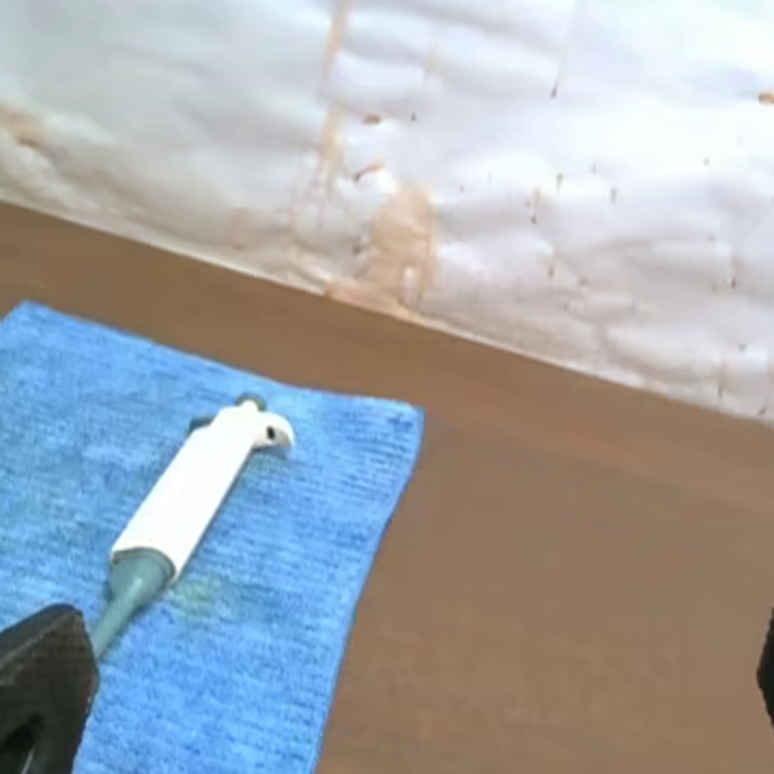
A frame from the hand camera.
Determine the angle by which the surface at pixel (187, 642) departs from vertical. ~90 degrees
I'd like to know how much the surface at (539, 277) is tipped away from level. ~87 degrees
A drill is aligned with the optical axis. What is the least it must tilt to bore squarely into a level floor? ~61 degrees
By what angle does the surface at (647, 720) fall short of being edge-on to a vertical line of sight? ~90 degrees
